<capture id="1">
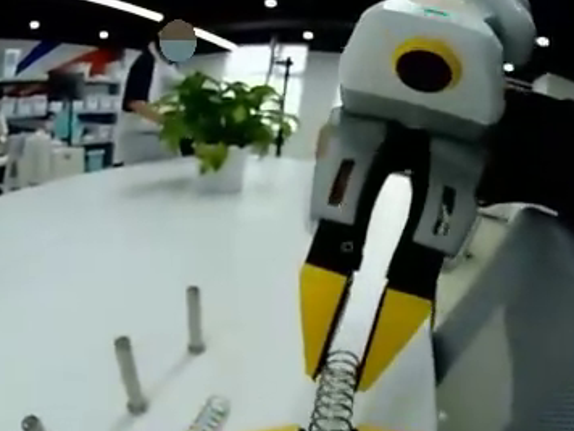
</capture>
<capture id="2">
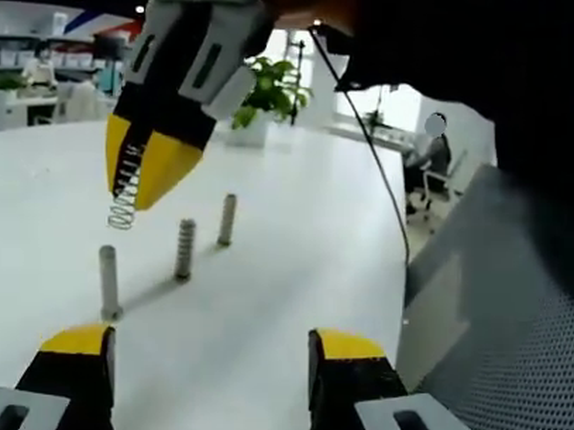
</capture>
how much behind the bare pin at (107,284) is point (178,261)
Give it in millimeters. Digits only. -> 78
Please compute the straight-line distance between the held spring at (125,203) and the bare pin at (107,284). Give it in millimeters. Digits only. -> 63
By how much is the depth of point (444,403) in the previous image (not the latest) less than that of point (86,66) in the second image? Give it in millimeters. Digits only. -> 3217
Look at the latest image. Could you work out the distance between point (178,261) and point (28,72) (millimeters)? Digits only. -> 4110
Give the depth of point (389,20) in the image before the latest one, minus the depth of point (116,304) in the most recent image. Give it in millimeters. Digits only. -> -72
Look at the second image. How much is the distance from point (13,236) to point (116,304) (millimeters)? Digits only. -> 180
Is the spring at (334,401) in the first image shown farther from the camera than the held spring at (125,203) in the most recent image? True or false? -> False
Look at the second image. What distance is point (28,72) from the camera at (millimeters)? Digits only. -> 2346
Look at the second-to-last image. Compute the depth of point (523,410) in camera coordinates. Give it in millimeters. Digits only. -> 148
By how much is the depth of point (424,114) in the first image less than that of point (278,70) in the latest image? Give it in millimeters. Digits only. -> 716
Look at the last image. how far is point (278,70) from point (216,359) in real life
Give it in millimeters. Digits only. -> 872
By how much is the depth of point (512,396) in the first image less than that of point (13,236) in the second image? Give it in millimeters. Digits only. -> 55
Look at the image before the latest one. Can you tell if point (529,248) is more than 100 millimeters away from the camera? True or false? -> True
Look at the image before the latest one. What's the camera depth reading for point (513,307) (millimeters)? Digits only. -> 217
